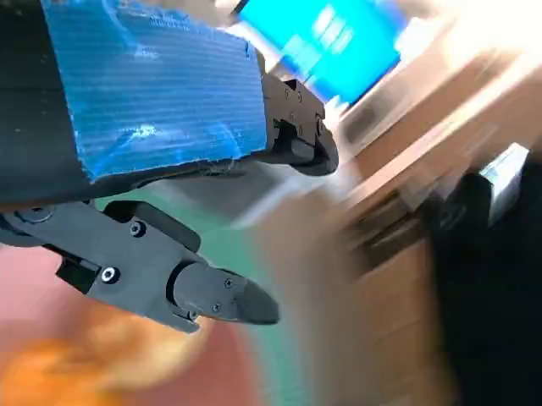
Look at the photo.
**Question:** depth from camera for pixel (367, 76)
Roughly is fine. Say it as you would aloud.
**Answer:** one hundred twenty-six centimetres

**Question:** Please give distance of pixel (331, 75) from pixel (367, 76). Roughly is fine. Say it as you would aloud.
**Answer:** fourteen centimetres

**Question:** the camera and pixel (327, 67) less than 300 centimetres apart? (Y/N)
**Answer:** Y

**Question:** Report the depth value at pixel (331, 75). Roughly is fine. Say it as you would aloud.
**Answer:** one hundred twenty-four centimetres

